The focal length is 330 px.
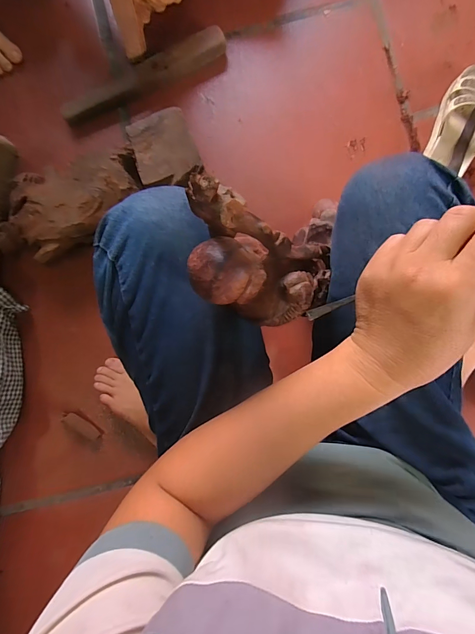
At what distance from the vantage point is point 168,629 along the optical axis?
16.2cm

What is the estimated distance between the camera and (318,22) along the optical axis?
0.621 meters

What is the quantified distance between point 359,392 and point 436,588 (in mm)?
123

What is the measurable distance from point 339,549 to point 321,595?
33 mm

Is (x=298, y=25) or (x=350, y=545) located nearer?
(x=350, y=545)

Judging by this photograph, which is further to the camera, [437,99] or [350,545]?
[437,99]

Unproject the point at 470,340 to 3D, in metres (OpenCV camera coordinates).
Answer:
(0.144, 0.015, 0.206)

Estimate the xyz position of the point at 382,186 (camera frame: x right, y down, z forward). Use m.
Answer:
(0.123, -0.111, 0.283)

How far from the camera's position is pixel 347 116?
0.612m

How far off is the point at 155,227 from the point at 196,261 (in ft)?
0.208

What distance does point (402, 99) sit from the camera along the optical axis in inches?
24.02

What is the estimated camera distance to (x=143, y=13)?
1.937ft

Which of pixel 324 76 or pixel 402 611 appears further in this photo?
pixel 324 76

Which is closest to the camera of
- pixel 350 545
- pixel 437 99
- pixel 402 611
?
pixel 402 611

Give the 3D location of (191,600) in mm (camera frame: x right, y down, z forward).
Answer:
(-25, 151, 177)

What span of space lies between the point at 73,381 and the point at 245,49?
704 mm

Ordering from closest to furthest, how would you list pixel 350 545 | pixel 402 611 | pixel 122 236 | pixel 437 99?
pixel 402 611
pixel 350 545
pixel 122 236
pixel 437 99

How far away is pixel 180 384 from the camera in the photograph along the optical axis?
304mm

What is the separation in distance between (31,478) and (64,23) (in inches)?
34.17

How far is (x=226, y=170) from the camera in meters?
0.623

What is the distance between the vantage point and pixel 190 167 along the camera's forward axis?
0.526 m

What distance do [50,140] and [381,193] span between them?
0.623 meters

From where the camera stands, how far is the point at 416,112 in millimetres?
608
